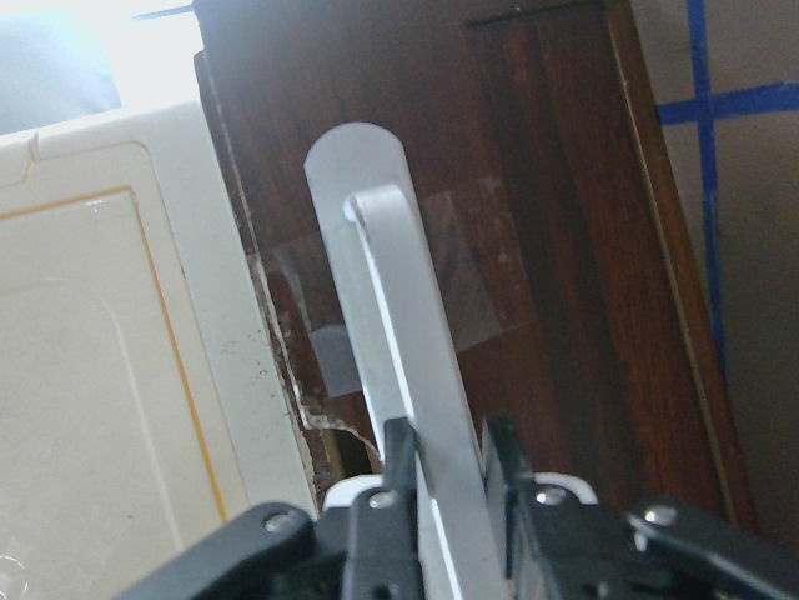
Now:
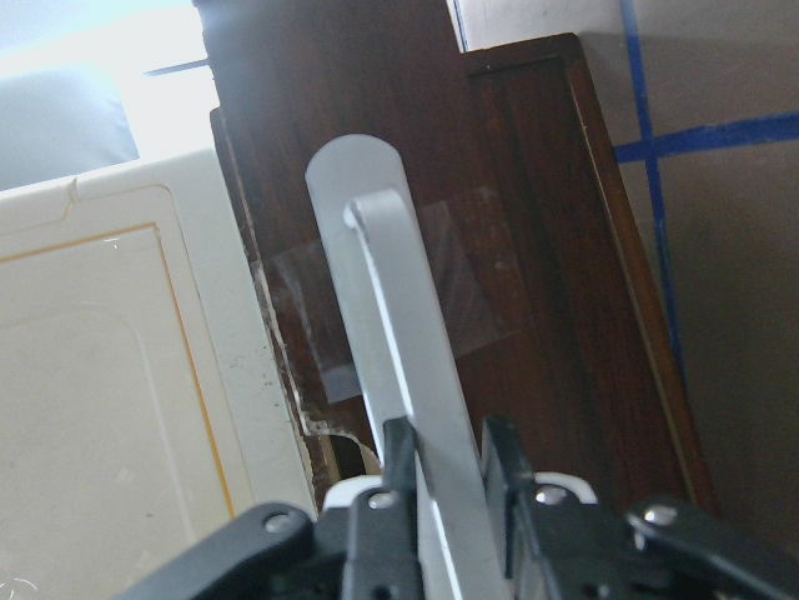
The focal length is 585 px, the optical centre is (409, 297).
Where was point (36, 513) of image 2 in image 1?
[3, 514]
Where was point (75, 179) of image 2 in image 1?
[37, 134]
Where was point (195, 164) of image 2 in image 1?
[176, 118]
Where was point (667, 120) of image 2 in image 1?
[730, 75]
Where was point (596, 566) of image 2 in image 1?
on the gripper
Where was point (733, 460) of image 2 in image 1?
[776, 460]
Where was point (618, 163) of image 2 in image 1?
[662, 125]
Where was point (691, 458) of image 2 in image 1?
[727, 454]
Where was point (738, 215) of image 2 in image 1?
out of view
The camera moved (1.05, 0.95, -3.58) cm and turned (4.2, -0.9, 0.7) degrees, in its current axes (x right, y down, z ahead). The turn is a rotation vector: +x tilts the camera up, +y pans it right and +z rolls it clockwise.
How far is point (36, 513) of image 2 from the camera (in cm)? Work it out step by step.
Same point in image 1: (3, 514)
Lens distortion: small
Corrected for the turn = (3, 514) rotated by (-4.2, 0.9, -0.7) degrees = (7, 567)
Parallax in y = 567 − 513 = 54 px
Pixels from centre = 567 − 297 = 270 px
Depth = (focal length × move down − pixels from centre × move ahead) / parallax = (585 × 0.95 − 270 × (-3.58)) / 54 = (555.75 − (-966.6)) / 54 = 1522.35 / 54 = 28.2 cm
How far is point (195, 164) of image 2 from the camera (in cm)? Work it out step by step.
Same point in image 1: (176, 118)
Lens distortion: small
Corrected for the turn = (176, 118) rotated by (-4.2, 0.9, -0.7) degrees = (189, 168)
Parallax in x = 189 − 195 = -6 px, too small to triangulate
Estimated depth ≈ 30.1 cm
